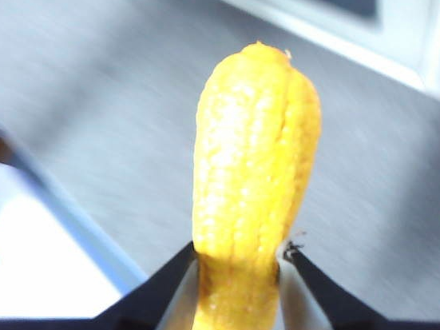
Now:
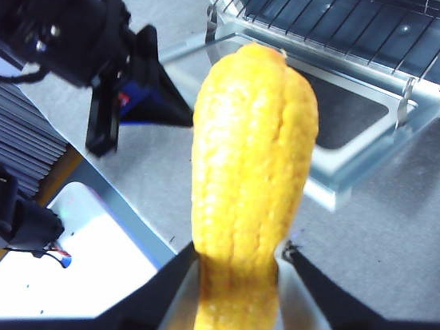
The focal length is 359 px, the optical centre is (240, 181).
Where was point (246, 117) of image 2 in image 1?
moved
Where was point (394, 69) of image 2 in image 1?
[364, 27]
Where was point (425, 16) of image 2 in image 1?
out of view
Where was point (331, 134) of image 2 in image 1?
hidden
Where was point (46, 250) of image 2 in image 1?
out of view
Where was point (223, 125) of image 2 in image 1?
moved
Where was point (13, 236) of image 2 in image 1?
out of view
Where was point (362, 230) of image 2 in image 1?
[325, 223]
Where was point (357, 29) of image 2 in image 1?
out of view
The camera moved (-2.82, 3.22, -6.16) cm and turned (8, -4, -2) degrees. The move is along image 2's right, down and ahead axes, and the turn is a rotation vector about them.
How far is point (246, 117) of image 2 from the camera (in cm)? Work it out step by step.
In image 1: it moved, so can't triangulate
Estimated depth ≈ 10.0 cm
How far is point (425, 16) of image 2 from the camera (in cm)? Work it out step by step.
In image 1: out of view, so can't triangulate
Estimated depth ≈ 40.3 cm
